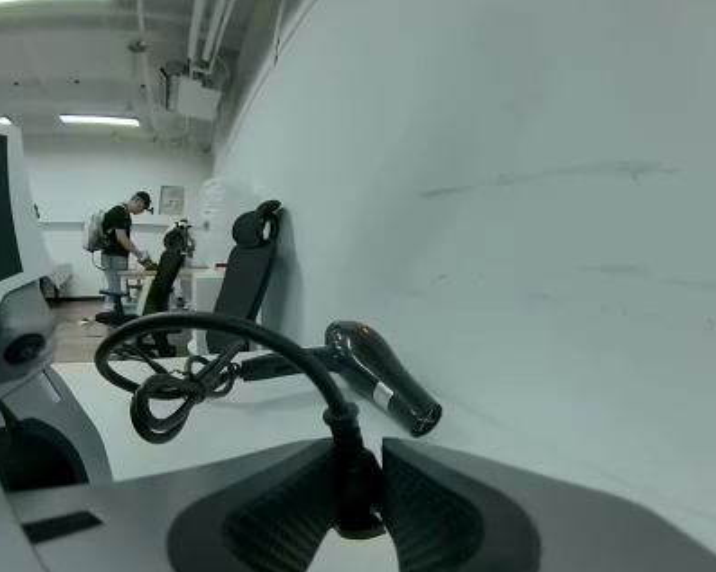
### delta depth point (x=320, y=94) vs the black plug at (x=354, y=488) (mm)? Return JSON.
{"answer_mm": 709}

